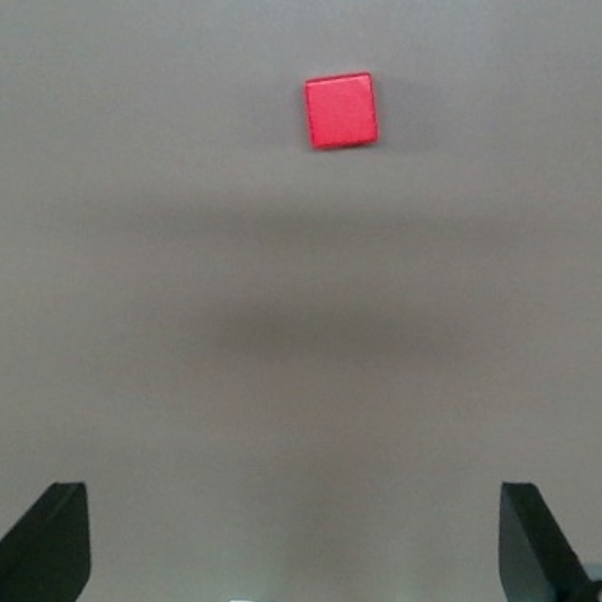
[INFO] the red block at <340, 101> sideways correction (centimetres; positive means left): -1
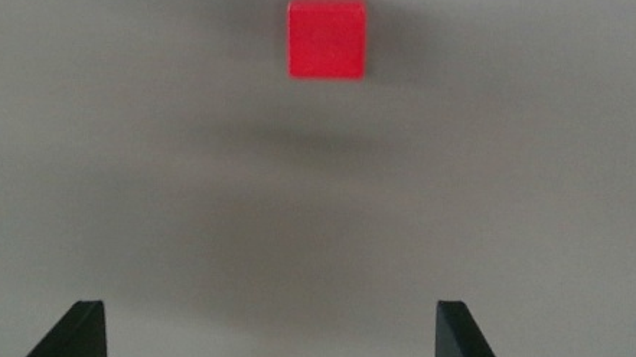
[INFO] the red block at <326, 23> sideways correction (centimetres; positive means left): -2
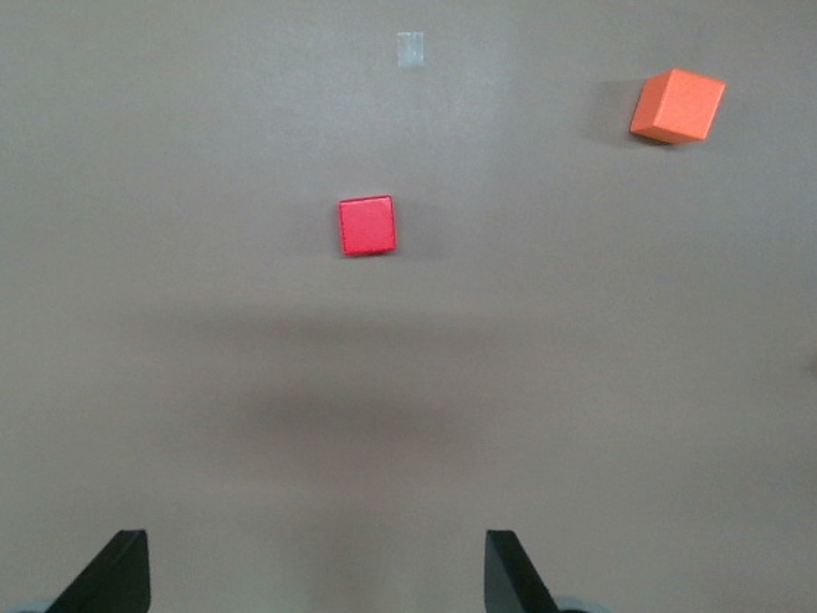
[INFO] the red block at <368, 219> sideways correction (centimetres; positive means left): -2
